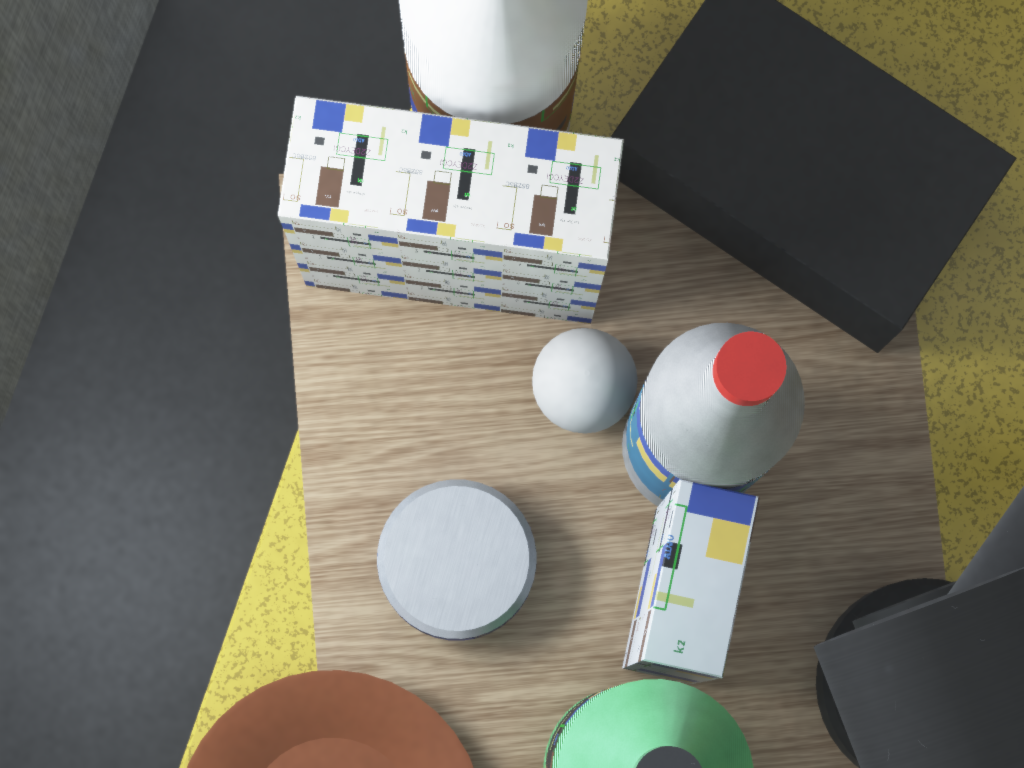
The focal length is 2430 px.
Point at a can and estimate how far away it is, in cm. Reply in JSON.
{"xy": [456, 559], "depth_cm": 129.0}
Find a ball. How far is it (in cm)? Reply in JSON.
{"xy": [584, 380], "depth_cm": 128.3}
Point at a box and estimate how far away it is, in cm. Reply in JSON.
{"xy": [691, 583], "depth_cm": 115.8}
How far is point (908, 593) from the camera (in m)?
1.291
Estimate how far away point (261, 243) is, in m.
2.079
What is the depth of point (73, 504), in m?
2.046
